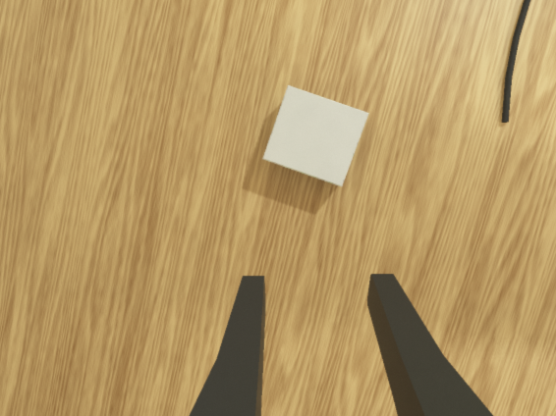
| range to the box located at column 315, row 135 | 262 millimeters |
| depth reading for the surface at column 523, row 331 | 291 millimeters |
| the surface at column 394, row 59 range from camera | 280 millimeters |
| estimated depth of the surface at column 458, row 9 | 273 millimeters |
| the surface at column 374, row 362 distance from lens | 304 millimeters |
| the surface at column 368, row 255 depth | 296 millimeters |
